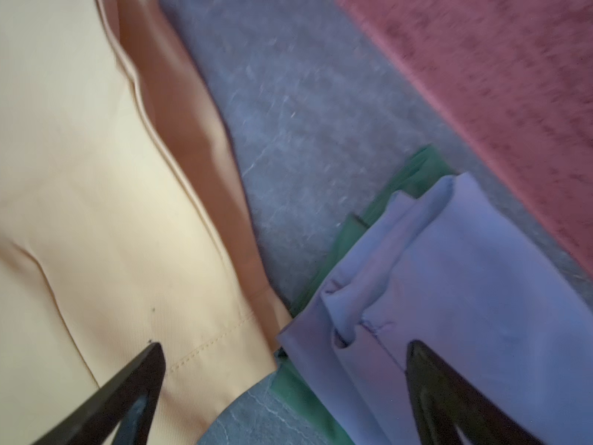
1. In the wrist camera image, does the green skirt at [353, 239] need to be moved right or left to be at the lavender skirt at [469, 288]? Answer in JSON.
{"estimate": "right"}
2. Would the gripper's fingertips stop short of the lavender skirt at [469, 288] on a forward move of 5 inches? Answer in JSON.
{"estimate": false}
